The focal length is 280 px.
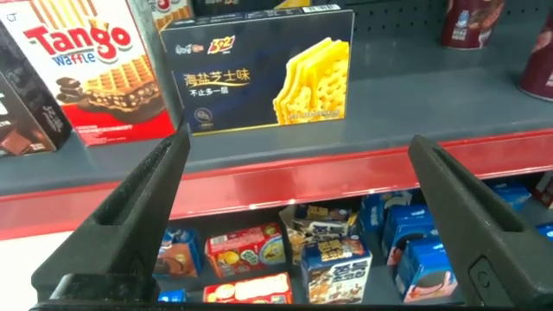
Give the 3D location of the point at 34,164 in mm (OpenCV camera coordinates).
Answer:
(-235, 5, 273)

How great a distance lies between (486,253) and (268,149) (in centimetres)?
19.4

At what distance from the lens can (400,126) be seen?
0.269 m

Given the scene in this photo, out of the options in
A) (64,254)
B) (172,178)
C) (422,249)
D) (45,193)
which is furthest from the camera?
(422,249)

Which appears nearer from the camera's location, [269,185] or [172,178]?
[172,178]

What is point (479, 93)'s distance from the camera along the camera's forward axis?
310 millimetres

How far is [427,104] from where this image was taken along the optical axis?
0.973ft

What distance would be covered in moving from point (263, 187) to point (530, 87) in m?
0.304

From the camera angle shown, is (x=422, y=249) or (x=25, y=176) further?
(x=422, y=249)

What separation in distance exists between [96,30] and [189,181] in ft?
0.459

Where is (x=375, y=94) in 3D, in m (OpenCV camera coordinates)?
(0.113, -0.073, 0.319)

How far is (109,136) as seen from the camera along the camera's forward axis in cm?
27.9

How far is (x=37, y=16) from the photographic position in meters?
0.215

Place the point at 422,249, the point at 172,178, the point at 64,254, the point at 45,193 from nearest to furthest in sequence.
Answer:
the point at 64,254, the point at 172,178, the point at 45,193, the point at 422,249

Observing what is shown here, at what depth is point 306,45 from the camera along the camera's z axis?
23.7 cm

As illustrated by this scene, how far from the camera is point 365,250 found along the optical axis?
452 mm

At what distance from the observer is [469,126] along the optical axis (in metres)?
0.261

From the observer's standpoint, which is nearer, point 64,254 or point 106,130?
point 64,254

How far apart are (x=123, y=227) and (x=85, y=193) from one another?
0.208m

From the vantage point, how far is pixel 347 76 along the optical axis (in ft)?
0.835

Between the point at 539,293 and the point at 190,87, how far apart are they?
10.36 inches

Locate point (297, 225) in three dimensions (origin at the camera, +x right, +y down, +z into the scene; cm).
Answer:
(4.1, 12.1, 51.8)

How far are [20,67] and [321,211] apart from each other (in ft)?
1.496
